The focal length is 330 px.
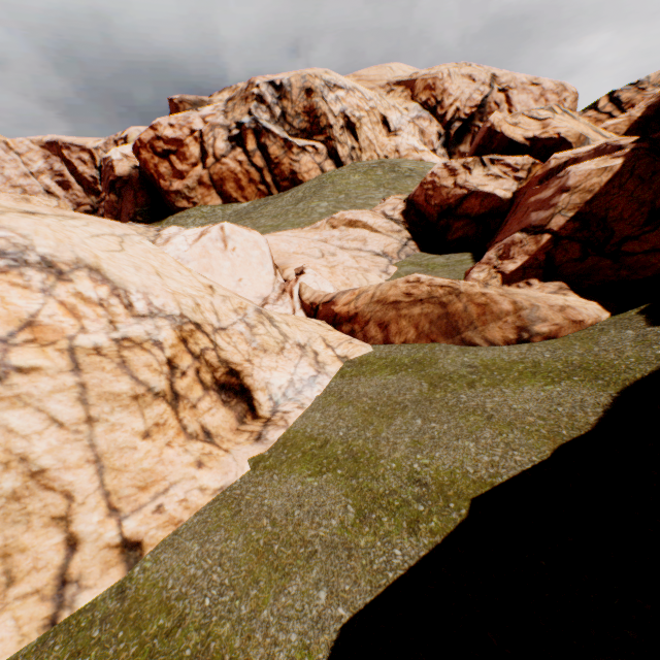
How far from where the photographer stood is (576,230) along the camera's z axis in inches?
387

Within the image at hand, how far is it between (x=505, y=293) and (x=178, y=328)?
7.38 m

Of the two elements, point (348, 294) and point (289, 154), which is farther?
point (289, 154)

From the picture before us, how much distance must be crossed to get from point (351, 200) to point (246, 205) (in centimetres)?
1713

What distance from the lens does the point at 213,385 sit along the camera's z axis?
6664 mm

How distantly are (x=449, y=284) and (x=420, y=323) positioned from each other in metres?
1.40

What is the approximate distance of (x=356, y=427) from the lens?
618cm

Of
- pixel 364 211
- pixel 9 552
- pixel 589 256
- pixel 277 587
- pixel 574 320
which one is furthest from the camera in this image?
pixel 364 211

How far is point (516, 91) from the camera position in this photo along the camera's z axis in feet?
177

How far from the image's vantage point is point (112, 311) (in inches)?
217

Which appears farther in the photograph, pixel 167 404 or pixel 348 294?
pixel 348 294

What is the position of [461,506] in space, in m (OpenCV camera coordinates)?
(1.67, 2.24, 4.19)

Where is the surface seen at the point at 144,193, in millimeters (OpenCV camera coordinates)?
(-25575, -18879, 45594)

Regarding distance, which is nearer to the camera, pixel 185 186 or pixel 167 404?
pixel 167 404

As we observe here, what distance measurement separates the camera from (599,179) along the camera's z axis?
33.1ft

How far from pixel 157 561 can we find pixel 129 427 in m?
1.95

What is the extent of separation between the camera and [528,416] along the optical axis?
5.16 m

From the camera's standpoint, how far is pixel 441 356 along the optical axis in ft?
25.0

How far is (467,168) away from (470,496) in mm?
17517

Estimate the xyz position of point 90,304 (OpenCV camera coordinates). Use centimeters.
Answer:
(-390, -41, 537)

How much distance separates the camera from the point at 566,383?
5574mm

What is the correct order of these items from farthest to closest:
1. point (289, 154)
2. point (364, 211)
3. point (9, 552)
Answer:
point (289, 154), point (364, 211), point (9, 552)

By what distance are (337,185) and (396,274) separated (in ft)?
72.1
